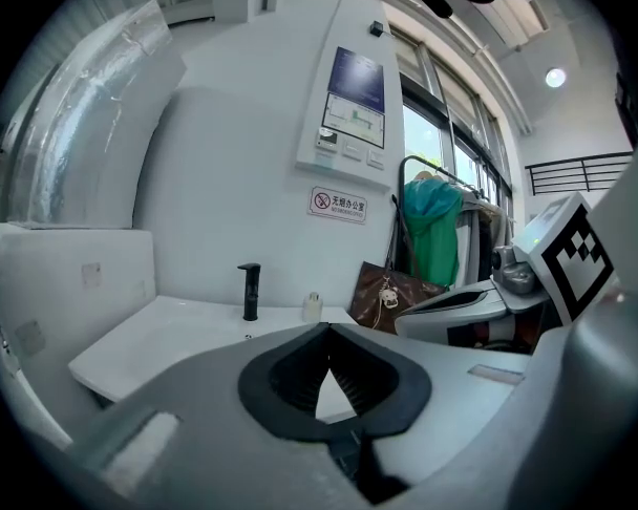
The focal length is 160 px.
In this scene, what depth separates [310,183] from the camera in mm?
569

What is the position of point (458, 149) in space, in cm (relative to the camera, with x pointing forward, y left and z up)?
(124.4, -161.7, 122.2)

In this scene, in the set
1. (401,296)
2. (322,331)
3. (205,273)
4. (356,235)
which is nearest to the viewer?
(322,331)

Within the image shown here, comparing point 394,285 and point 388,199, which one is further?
point 388,199

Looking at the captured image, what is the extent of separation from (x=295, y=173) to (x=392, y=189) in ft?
1.417

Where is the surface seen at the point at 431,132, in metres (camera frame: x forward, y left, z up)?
(1.168, -1.177, 1.278)

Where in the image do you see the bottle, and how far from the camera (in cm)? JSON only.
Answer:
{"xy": [314, 306], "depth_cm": 49.8}

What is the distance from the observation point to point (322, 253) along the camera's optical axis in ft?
1.993

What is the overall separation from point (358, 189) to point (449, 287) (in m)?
0.554

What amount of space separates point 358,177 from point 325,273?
40.4cm

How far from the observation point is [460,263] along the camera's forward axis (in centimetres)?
49.4

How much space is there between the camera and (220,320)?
1.366ft

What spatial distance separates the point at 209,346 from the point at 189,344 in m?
0.049

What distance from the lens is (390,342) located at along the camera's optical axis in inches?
2.82

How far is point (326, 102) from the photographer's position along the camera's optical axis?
502mm

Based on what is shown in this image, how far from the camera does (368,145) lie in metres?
0.567

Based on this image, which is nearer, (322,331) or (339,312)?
(322,331)

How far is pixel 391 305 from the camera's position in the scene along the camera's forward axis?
549 mm
